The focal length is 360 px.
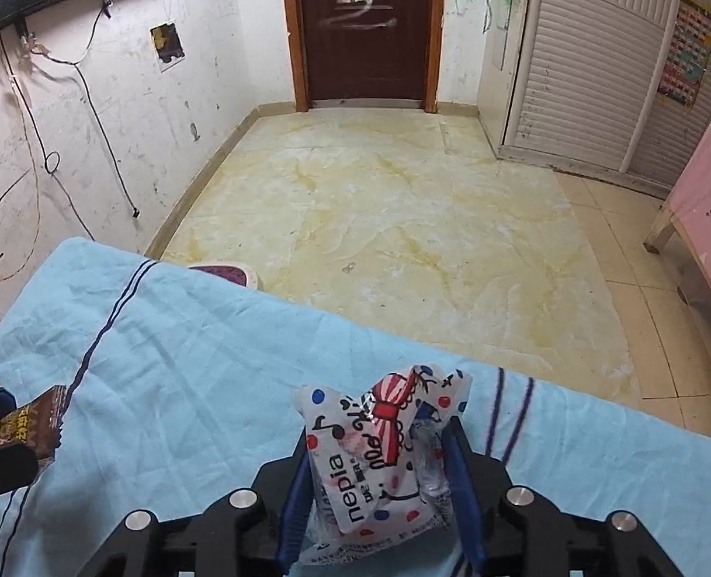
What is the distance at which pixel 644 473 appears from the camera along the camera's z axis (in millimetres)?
99

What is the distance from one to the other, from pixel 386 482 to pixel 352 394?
52 mm

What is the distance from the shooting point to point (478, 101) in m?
1.983

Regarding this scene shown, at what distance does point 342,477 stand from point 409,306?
1036mm

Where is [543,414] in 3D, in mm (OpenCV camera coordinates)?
(75, 48, 123)

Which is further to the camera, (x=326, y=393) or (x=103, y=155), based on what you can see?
(x=103, y=155)

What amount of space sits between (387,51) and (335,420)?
7.647 ft

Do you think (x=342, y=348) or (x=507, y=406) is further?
(x=342, y=348)

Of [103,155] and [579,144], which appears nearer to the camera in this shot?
[103,155]

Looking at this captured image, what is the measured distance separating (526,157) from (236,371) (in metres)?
1.925

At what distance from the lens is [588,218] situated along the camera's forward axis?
4.581 feet

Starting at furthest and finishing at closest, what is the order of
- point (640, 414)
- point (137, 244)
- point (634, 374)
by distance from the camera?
point (137, 244) > point (634, 374) > point (640, 414)

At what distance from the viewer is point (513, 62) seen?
1.309 meters

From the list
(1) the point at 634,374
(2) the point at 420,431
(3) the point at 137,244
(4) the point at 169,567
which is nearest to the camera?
(4) the point at 169,567

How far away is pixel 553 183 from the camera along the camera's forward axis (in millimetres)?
1565

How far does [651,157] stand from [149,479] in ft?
7.802

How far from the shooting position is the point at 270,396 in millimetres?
135

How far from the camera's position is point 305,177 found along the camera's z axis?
63.68 inches

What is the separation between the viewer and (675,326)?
3.250ft

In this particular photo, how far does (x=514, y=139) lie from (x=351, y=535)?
1.911 meters

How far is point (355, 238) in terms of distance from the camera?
132.3 cm

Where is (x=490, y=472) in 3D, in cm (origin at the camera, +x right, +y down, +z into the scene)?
(3.5, 4.8, 8.0)

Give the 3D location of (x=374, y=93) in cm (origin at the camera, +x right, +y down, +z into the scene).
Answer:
(9.9, -128.8, 210.2)
